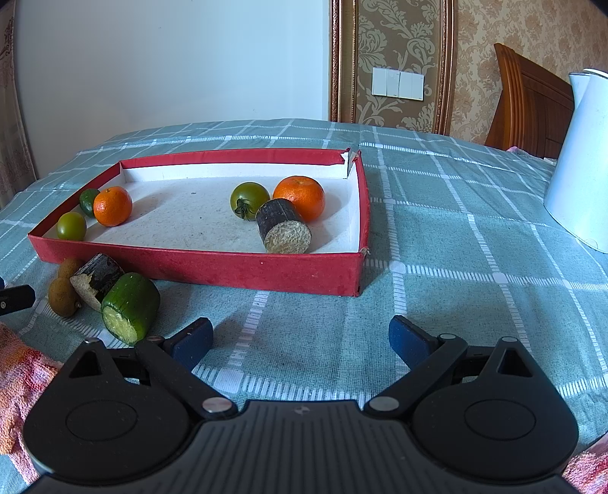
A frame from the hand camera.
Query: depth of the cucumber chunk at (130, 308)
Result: 137 mm
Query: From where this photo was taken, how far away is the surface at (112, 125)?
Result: 781 mm
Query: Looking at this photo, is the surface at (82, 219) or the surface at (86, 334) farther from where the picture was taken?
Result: The surface at (82, 219)
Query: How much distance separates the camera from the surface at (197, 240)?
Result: 229 mm
